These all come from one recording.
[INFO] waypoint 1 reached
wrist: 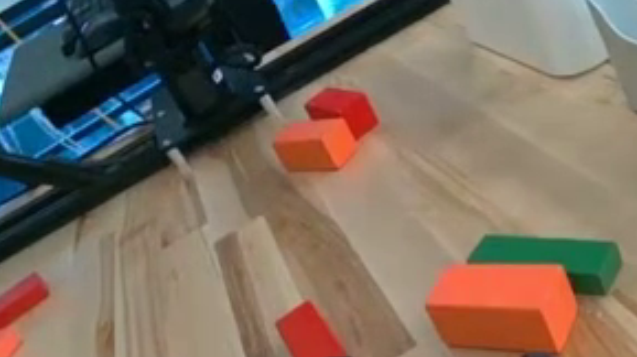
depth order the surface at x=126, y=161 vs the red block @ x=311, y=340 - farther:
The surface at x=126, y=161.
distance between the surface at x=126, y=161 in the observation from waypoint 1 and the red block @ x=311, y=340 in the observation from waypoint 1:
17.4 inches.
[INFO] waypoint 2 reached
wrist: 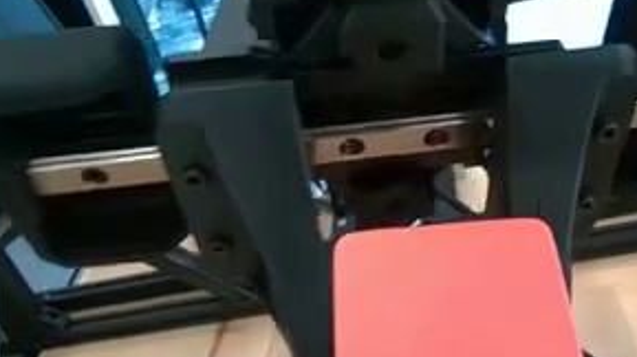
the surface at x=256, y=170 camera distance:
6.1 inches.
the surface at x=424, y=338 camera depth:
3.4 inches.
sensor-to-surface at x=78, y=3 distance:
147.8 inches.
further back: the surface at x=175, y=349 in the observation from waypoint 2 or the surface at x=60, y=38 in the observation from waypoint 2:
The surface at x=175, y=349 in the observation from waypoint 2.
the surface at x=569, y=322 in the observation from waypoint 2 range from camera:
3.4 inches.
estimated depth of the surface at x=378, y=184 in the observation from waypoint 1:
20.5 inches.
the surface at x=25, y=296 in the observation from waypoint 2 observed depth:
27.2 inches.
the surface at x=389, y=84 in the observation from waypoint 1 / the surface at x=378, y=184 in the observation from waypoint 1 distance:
6.9 inches.
